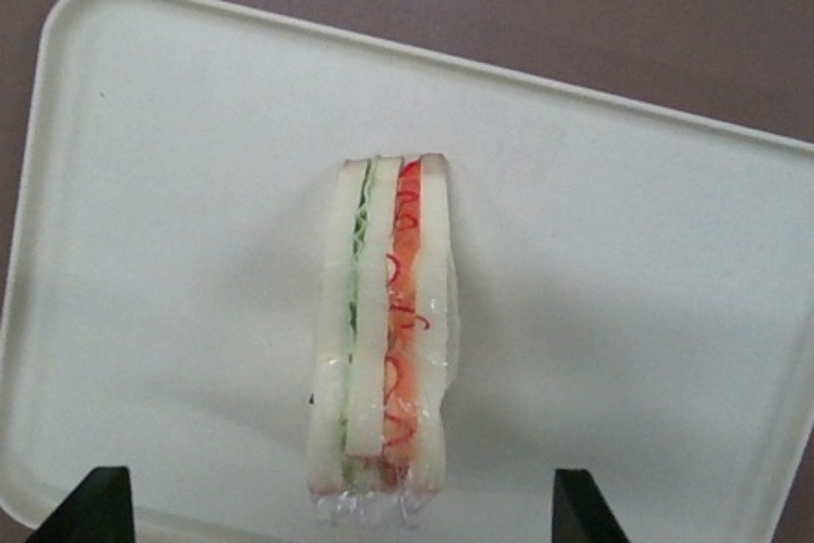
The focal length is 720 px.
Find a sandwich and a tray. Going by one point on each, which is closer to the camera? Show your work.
Sandwich: at (384, 349), depth ≈ 25.4 cm
Tray: at (656, 298), depth ≈ 33.1 cm
Compare the depths: 25.4 < 33.1
Closer to the camera: sandwich
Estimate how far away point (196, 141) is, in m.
0.326
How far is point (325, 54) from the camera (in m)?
0.318
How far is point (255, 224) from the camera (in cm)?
33.2
